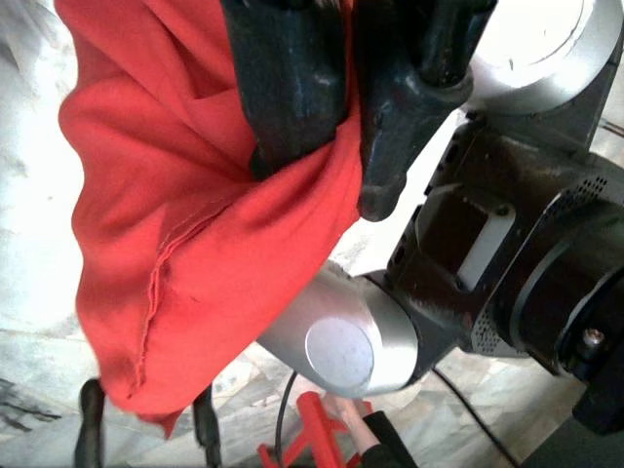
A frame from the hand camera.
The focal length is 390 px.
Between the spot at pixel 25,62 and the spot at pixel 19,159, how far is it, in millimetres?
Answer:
193 mm
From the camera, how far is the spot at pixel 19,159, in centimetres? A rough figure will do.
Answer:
78 cm
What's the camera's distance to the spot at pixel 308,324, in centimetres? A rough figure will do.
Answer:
27 cm
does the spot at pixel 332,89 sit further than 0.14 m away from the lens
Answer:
No
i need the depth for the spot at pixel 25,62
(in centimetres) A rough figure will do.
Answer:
71 cm
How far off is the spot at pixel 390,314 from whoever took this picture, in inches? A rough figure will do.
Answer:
11 in
